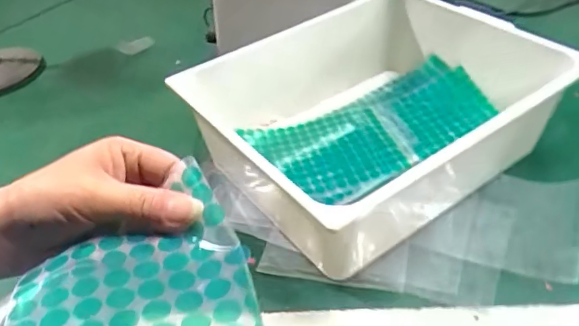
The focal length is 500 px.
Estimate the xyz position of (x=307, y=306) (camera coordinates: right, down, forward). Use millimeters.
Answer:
(16, 131, 459)

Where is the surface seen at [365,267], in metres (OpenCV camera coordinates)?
(0.073, 0.100, 0.485)

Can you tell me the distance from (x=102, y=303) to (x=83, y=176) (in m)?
0.070

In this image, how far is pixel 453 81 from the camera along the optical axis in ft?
2.067

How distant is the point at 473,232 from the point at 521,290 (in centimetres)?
7.1

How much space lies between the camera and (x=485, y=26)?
0.629 metres

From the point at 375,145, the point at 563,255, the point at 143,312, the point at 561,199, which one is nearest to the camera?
the point at 143,312

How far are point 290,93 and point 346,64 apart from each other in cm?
9.6

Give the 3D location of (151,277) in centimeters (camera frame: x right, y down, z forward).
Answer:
(-6.0, 4.9, 21.6)

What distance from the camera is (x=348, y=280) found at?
47.3 cm

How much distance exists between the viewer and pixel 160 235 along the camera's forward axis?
0.238 metres

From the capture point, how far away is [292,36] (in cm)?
60.4

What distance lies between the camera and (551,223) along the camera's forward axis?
0.489 m

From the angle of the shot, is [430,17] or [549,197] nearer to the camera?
[549,197]

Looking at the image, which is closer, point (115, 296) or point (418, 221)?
point (115, 296)

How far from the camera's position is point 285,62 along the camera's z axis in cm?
62.1

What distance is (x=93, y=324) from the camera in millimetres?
194

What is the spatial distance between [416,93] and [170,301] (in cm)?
51.5

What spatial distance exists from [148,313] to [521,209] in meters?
0.430

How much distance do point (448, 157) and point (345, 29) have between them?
29.4cm

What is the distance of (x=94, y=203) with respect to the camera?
233 millimetres

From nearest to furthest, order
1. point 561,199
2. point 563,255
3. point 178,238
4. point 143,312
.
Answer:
point 143,312 < point 178,238 < point 563,255 < point 561,199

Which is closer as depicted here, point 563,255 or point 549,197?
point 563,255
